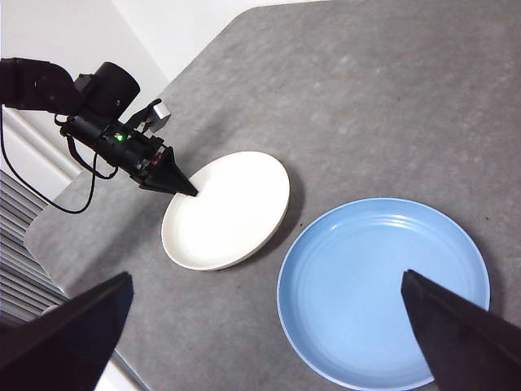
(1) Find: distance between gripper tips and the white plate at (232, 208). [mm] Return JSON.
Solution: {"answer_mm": 401}
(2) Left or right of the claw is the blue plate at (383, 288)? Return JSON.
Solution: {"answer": "right"}
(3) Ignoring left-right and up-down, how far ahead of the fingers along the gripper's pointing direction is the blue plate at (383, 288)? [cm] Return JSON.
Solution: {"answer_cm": 21}
